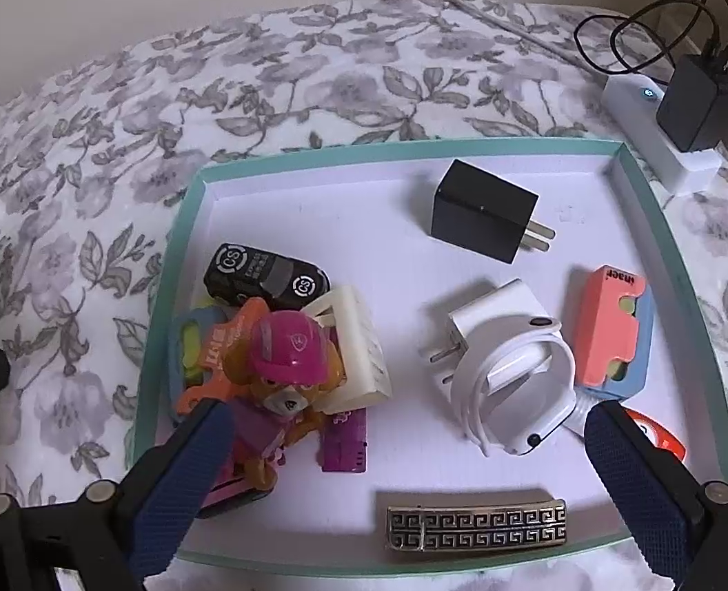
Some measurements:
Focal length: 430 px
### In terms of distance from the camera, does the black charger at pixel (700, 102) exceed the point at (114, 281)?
no

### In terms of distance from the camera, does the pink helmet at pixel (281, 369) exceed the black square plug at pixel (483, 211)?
no

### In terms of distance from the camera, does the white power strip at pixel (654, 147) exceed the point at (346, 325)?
yes

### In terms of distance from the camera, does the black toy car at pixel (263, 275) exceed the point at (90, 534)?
yes

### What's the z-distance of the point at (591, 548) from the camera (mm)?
129 mm

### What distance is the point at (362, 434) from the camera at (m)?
0.187 m

